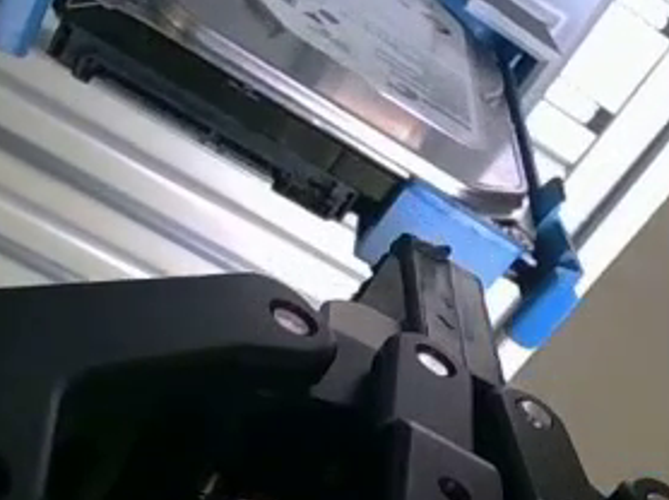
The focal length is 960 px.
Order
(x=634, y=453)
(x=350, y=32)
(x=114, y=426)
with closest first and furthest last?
(x=114, y=426) < (x=350, y=32) < (x=634, y=453)

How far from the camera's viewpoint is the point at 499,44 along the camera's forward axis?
0.29 m

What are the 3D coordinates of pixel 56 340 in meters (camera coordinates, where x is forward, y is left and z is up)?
(0.090, 0.026, -0.009)

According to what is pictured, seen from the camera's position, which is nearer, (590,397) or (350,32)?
(350,32)

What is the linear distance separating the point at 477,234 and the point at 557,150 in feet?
0.57

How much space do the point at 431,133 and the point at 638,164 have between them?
0.568ft

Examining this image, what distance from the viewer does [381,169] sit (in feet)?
0.59

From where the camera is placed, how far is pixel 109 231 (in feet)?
1.20

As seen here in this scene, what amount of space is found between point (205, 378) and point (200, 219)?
26.5 centimetres

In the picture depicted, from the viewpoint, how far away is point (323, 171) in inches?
7.15

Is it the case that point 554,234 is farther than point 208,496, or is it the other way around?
point 554,234

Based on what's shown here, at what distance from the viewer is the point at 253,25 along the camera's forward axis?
0.613 feet

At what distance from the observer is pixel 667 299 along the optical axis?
51.75 inches

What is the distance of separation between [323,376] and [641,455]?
4.782 ft

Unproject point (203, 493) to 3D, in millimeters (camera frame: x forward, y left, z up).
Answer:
(106, 15, -27)

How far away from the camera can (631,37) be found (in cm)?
32.4

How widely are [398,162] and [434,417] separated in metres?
0.08

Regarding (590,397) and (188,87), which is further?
(590,397)

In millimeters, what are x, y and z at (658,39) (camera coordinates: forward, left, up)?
(324, -110, 71)

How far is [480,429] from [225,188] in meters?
0.24

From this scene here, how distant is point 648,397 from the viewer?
1400mm

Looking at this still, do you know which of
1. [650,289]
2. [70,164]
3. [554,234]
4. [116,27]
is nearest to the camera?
[116,27]

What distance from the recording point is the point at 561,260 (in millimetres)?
186
